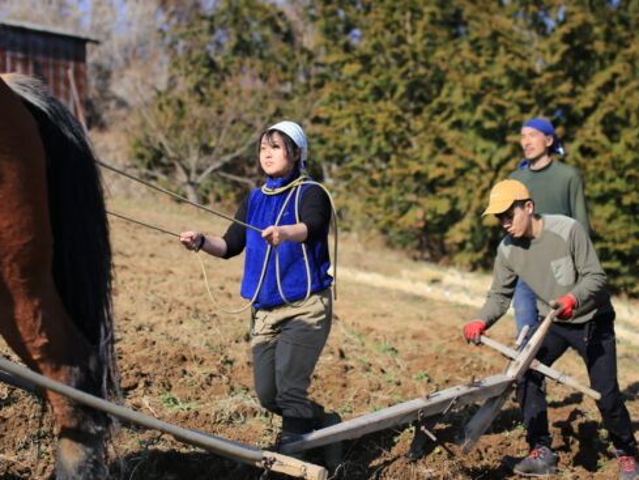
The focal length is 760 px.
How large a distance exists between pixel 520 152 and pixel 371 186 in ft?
11.4

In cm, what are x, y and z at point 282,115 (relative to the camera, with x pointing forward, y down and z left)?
(1779, -293, 87)

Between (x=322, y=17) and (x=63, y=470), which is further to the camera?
(x=322, y=17)

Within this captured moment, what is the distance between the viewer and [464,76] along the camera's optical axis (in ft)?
40.4

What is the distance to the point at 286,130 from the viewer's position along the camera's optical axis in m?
3.37

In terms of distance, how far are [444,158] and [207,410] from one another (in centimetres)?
874

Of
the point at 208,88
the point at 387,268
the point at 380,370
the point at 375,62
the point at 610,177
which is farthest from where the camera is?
the point at 208,88

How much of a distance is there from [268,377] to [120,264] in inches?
197

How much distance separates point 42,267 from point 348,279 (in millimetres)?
8723

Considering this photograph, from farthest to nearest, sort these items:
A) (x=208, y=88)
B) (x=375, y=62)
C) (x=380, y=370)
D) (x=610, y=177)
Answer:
1. (x=208, y=88)
2. (x=375, y=62)
3. (x=610, y=177)
4. (x=380, y=370)

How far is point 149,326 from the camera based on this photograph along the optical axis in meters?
5.98

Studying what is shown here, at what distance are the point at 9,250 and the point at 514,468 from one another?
304 centimetres

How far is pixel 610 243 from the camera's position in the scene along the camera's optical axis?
35.0 feet

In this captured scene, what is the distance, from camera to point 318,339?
11.1 ft

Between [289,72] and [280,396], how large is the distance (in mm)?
16602

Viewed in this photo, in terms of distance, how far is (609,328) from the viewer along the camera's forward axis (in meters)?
4.31

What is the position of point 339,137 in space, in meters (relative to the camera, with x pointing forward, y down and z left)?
(15.27, -2.05, -0.39)

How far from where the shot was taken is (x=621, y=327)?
9117 millimetres

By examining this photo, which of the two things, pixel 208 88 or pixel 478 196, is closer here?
pixel 478 196

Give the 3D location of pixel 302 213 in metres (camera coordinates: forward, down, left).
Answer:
(3.31, -0.11, 0.08)

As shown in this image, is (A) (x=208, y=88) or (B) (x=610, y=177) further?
(A) (x=208, y=88)

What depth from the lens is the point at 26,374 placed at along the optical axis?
98.7 inches

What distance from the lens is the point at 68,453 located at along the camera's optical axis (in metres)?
2.85
